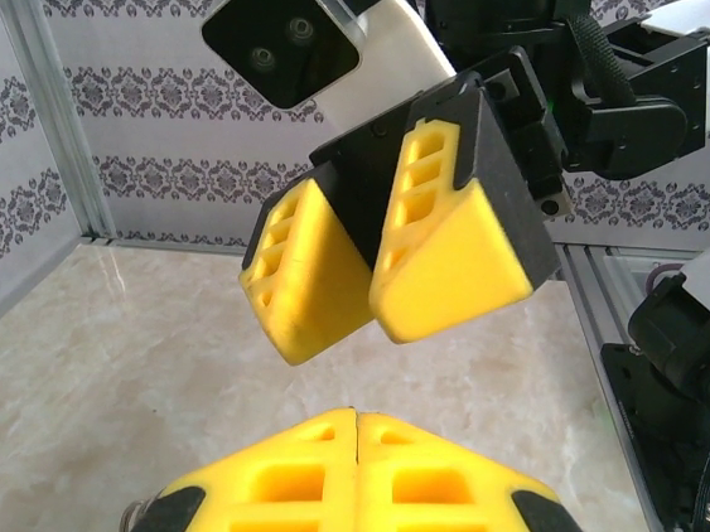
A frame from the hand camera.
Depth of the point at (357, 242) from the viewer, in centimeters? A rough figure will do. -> roughly 18 centimetres
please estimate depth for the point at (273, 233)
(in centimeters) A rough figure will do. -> roughly 16 centimetres
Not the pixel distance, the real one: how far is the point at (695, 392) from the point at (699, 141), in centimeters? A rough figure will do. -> roughly 23 centimetres
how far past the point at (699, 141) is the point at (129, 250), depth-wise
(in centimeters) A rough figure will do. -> roughly 49 centimetres
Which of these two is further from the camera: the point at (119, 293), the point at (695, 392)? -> the point at (119, 293)
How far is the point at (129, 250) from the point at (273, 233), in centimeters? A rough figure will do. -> roughly 65 centimetres
